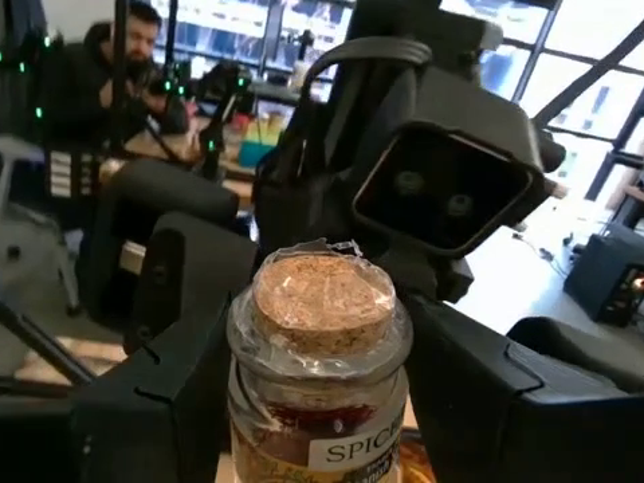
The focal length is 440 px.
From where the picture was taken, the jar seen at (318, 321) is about 3.2 inches away.
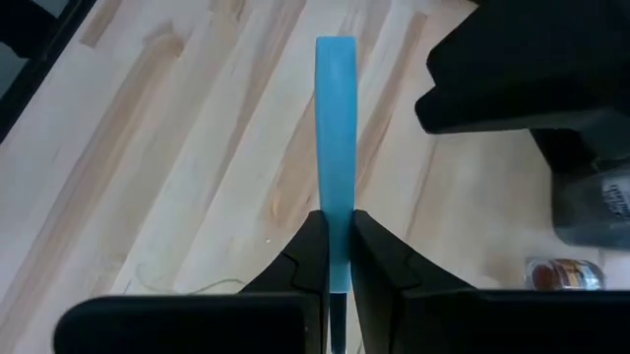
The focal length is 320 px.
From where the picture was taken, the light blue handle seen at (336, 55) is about 4.0 inches away.
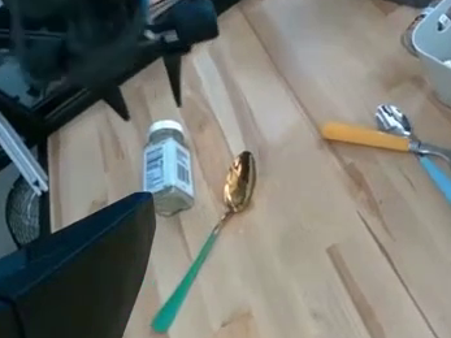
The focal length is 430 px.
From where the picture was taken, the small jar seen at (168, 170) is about 18.6 inches away.
